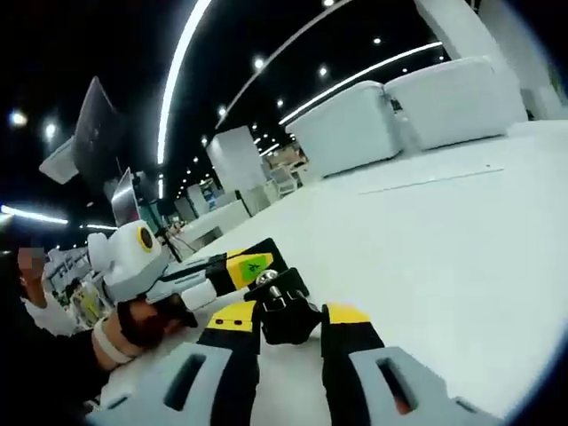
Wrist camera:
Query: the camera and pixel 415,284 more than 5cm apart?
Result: yes
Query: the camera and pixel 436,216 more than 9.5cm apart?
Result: yes
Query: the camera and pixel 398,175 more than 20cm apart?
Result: yes
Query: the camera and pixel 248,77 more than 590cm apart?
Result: no
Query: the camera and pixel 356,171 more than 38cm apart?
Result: yes
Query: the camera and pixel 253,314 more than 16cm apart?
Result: no
